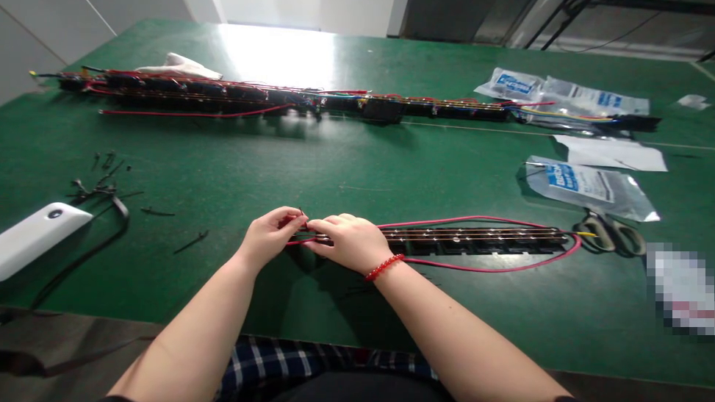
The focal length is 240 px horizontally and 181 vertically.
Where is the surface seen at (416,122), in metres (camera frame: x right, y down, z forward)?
(0.152, -0.275, 0.626)

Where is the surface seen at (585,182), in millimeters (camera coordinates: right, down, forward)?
(446, -49, 499)

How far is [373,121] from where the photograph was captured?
23.90 inches

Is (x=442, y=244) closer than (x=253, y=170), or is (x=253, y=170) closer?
(x=442, y=244)

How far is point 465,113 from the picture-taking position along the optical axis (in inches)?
25.12

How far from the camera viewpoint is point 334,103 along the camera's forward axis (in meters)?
0.62

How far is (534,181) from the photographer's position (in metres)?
0.51

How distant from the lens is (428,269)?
0.39 meters

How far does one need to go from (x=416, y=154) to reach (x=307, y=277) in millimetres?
413

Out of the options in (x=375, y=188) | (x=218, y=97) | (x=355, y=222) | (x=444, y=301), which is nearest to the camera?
(x=444, y=301)

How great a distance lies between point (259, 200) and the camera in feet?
1.44

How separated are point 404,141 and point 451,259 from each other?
361mm

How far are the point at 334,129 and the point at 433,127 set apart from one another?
0.833ft

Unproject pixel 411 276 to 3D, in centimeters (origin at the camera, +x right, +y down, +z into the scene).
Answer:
(6.6, 12.3, 30.1)

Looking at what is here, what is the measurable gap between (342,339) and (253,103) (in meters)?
0.67

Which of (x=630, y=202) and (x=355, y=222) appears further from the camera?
(x=630, y=202)

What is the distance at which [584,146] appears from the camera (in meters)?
0.61

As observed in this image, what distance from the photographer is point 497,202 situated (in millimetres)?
483

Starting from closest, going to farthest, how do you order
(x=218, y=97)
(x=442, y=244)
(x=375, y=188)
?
(x=442, y=244), (x=375, y=188), (x=218, y=97)

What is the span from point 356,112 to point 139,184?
0.54m

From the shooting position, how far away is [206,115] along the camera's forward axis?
573 mm

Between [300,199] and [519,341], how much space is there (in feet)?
1.39
